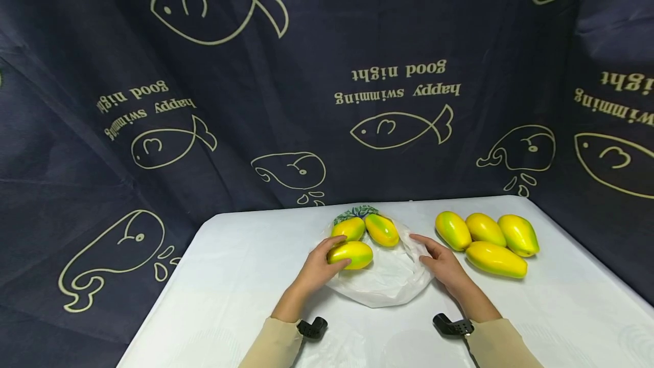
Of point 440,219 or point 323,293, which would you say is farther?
point 440,219

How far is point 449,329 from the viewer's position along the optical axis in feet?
1.36

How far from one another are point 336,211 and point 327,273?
1.022 feet

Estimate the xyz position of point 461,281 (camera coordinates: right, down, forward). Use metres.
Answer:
(0.254, 0.203, 0.449)

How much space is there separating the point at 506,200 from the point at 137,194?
37.81 inches

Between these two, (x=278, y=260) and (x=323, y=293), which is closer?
(x=323, y=293)

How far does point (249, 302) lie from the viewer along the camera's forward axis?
1.712ft

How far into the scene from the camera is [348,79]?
1.578 feet

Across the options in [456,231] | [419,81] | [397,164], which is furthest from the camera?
[397,164]

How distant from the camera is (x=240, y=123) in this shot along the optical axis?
56.6 centimetres

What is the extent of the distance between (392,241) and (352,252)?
109 millimetres

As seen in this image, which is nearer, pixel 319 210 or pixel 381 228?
pixel 381 228

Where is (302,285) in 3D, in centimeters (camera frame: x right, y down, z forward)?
(-4.6, 21.2, 44.8)

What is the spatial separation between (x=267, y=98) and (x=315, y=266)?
398 mm

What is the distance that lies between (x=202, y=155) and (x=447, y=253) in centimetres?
67.5

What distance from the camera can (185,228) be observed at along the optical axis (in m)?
0.69

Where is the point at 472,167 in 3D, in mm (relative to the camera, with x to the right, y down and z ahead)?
(394, -51, 645)

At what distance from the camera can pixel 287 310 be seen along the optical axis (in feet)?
1.39

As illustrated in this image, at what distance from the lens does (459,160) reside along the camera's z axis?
2.060 feet

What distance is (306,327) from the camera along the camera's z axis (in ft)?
1.41

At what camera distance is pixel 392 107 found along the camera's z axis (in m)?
0.52

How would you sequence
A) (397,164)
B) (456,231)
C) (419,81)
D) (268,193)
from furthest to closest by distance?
(268,193) → (397,164) → (456,231) → (419,81)

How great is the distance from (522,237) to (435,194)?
0.25 metres
